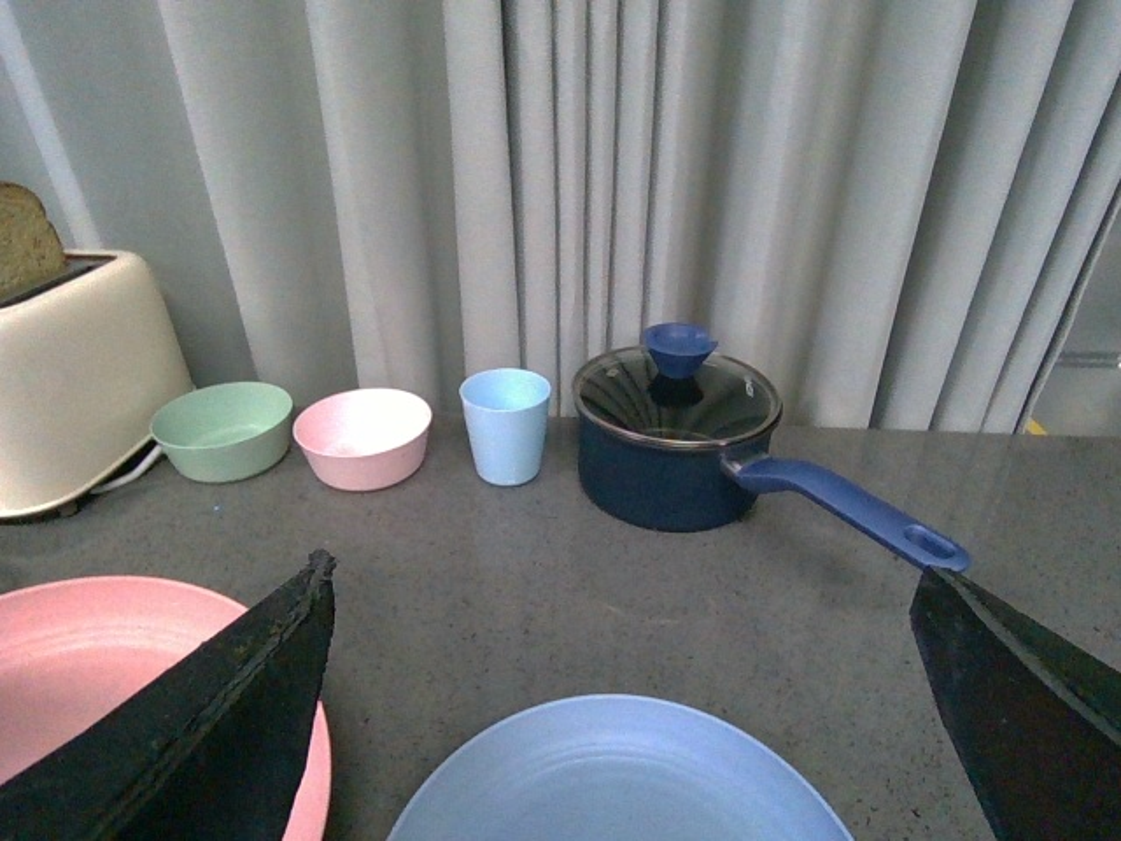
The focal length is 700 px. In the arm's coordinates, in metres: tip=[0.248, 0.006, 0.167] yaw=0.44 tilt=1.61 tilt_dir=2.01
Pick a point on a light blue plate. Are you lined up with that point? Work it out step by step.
Light blue plate: pixel (613, 771)
Where the gripper would land if lowered straight down: below the image
Offset right in the image ≈ 0.013 m
Offset up in the image ≈ 0.159 m
Image right, in the arm's axes = (cos(yaw), sin(yaw)) = (cos(0.44), sin(0.44)) = (0.905, 0.426)
Image up, in the arm's axes = (-sin(yaw), cos(yaw)) = (-0.426, 0.905)
Move = offset right × image right + offset up × image up = 0.013 × (0.905, 0.426) + 0.159 × (-0.426, 0.905) = (-0.056, 0.149) m
New position = tip + move = (0.248, 0.006) + (-0.056, 0.149) = (0.192, 0.155) m
Length of the move = √((-0.056)² + 0.149²) = 0.159 m
Lined up (within 0.02 m)? 0.159 ≥ 0.02, so no
